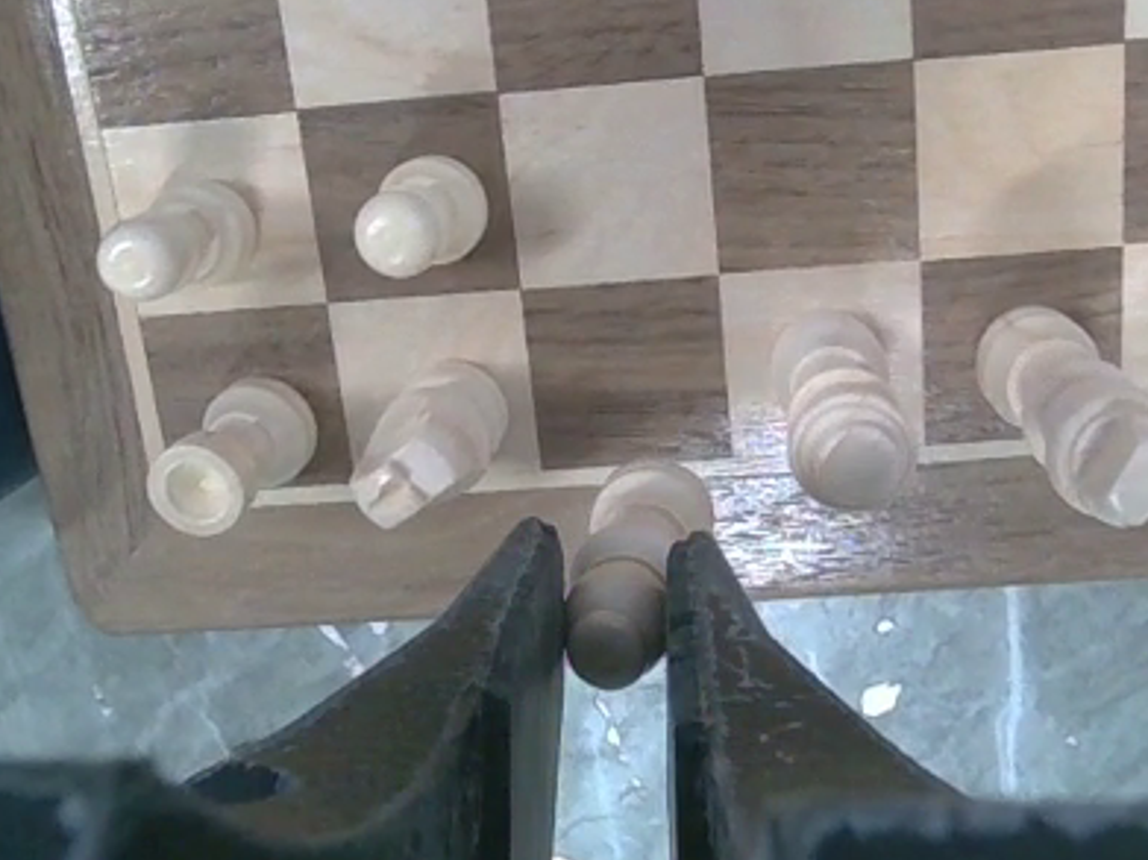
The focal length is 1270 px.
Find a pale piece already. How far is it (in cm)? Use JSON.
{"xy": [1096, 430], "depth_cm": 15.1}
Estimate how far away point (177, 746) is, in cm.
25.0
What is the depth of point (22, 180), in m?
0.19
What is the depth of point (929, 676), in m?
0.24
